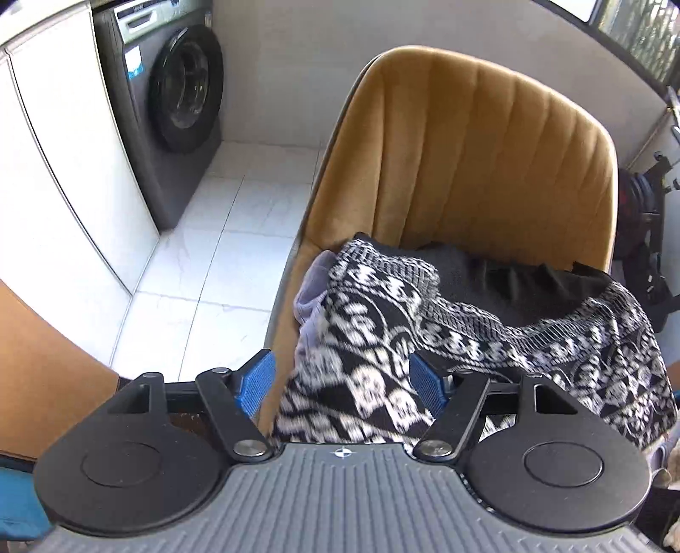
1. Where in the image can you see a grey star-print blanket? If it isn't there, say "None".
None
2. At which pixel can you see the mustard chair, and how far away, in mm? If it isn't there, say "None".
<489, 162>, 340 mm
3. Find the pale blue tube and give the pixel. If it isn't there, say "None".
None
